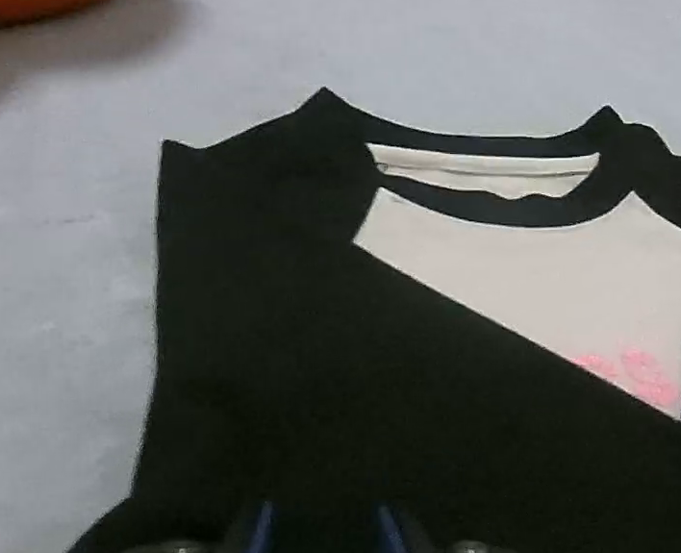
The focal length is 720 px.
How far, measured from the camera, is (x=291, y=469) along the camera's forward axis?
16.3 cm

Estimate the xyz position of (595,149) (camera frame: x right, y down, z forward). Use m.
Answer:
(0.123, -0.063, 0.329)

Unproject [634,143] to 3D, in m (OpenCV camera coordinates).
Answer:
(0.143, -0.067, 0.329)

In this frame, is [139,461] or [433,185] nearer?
[139,461]

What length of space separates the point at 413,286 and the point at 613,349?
73 millimetres

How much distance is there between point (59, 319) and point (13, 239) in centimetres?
4.1

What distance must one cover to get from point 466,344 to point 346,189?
81mm

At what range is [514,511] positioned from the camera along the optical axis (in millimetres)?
167

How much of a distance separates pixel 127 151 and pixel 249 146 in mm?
48

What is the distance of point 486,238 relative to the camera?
0.260 metres

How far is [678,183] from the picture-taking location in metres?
0.319

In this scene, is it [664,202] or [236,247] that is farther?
[664,202]

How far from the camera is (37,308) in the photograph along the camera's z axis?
19.9cm

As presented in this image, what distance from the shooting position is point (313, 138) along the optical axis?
0.272 meters

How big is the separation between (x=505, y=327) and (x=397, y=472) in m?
0.067

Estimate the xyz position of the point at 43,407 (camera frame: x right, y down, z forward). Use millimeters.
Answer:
(-77, 33, 174)

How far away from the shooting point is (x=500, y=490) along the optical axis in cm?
17.1

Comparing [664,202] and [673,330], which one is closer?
[673,330]

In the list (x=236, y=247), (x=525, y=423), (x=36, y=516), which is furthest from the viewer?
(x=236, y=247)

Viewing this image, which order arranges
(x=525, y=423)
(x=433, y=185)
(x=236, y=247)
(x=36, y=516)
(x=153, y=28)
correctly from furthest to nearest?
(x=153, y=28)
(x=433, y=185)
(x=236, y=247)
(x=525, y=423)
(x=36, y=516)

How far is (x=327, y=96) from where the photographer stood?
0.938 ft

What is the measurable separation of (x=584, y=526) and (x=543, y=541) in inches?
0.57

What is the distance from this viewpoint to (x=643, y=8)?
1.930 ft
